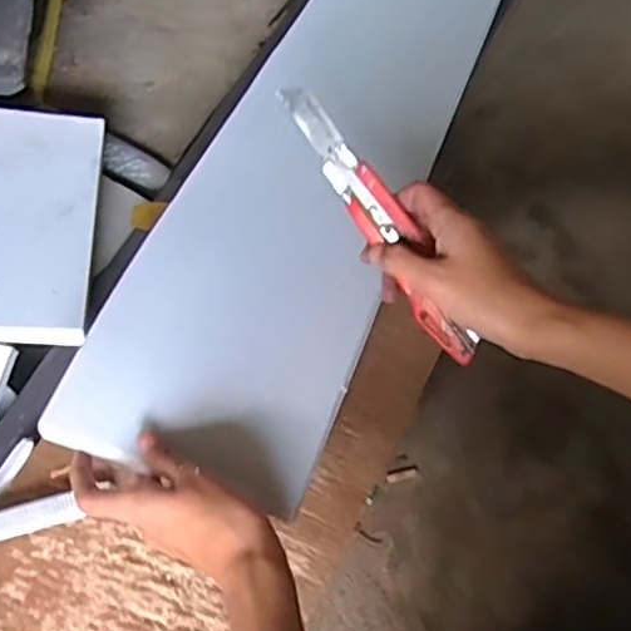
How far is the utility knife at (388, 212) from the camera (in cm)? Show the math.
Opposite edges: (298, 87), (471, 359)
True size across the view: about 19.7 cm
Size in pixels = sqrt((471 - 298)^2 + (359 - 87)^2) = 322 px
Focal length: about 720 px
Distance = focal length * true size / size in pixels = 720 * 19.7 / 322 = 44.0 cm
